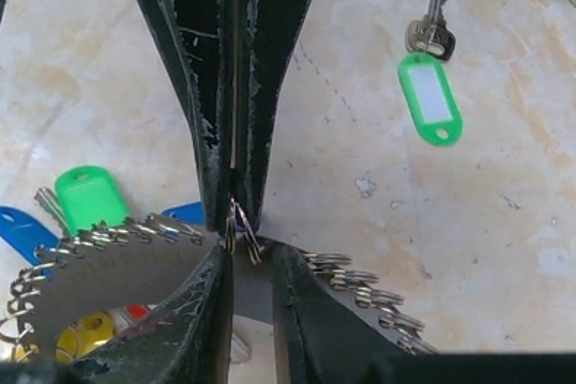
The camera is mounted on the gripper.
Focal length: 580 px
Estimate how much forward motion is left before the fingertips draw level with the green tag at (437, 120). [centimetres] About 11.0 centimetres.
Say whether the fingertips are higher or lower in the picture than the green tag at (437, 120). Lower.
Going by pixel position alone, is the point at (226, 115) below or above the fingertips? Above.
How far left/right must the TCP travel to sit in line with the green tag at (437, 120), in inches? 3.2 inches to the right.
